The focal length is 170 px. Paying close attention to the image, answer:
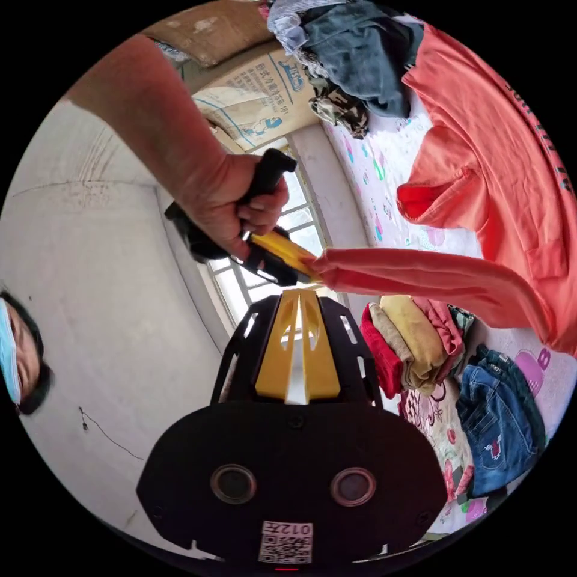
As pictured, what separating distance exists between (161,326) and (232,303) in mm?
1362

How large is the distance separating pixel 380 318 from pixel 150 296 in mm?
2911

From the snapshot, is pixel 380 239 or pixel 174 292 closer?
pixel 380 239

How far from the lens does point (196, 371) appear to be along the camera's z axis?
2.473 metres

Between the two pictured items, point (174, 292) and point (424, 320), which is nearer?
point (424, 320)

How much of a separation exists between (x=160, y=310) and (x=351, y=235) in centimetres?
295.8

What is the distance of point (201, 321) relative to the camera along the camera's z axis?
292.9 cm

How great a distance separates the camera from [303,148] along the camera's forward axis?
1629 mm

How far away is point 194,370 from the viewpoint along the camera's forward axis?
2444 millimetres

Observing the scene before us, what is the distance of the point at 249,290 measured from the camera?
9.705ft

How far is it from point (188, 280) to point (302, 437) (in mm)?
3300

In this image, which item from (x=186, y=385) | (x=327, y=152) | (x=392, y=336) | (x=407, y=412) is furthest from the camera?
(x=186, y=385)

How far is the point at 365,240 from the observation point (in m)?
1.852

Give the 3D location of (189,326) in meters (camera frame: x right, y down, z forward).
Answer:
(-1.768, 0.582, 2.626)

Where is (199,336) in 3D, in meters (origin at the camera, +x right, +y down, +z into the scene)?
(-1.650, 0.780, 2.765)

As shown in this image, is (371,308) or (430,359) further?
(371,308)

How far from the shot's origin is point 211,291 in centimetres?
284.7

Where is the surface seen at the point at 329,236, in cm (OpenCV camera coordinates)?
(49.0, -69.9, 197.6)

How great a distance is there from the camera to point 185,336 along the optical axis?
2507 mm

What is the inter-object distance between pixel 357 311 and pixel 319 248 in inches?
39.28

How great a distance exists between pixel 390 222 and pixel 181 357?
3.181m

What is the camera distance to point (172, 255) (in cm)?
263.7

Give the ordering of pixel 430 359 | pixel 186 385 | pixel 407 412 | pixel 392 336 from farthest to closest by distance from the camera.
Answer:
pixel 186 385
pixel 407 412
pixel 392 336
pixel 430 359
